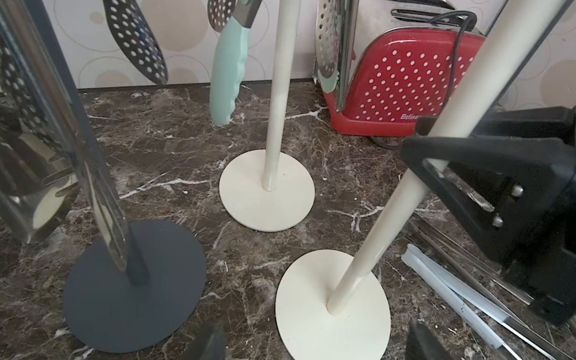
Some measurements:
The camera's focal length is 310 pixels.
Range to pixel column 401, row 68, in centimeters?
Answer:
Roughly 46.4 cm.
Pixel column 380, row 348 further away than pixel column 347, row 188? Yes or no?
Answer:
no
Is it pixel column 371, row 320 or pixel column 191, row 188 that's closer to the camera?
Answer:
Pixel column 371, row 320.
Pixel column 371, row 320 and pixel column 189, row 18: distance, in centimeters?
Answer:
They're about 51.9 cm apart.
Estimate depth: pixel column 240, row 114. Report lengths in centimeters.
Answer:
Pixel column 240, row 114 sits about 55.9 cm away.
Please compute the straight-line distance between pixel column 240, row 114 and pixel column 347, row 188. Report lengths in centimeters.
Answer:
About 22.6 cm, straight-line.
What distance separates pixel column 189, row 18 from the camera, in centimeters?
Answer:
Approximately 53.8 cm.
